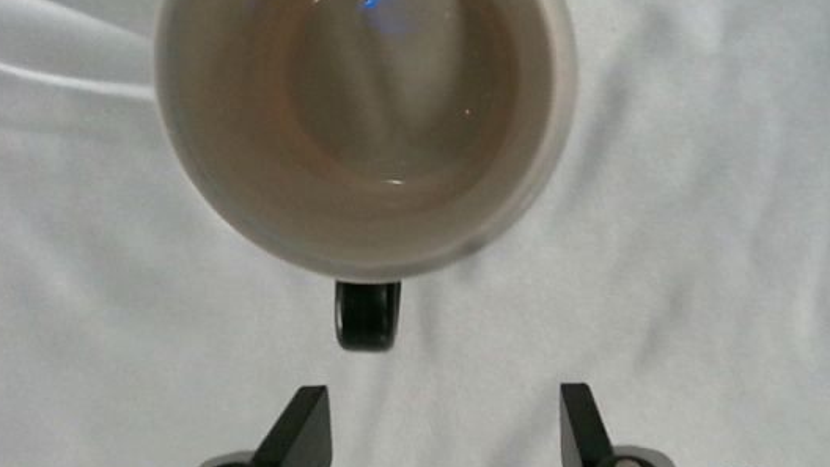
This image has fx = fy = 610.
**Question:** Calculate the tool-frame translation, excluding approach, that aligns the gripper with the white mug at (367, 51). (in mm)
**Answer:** The gripper should go 28mm to the left and 100mm up.

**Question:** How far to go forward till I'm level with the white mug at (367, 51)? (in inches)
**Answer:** 2.1in more.

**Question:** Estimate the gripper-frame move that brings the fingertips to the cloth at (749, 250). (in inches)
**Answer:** Using the gripper's own axes, the move from the fingertips to the cloth at (749, 250) is 4.6in to the right, 1.0in up and 3.1in forward.

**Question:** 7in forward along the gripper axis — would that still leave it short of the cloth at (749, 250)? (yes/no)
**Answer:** No.

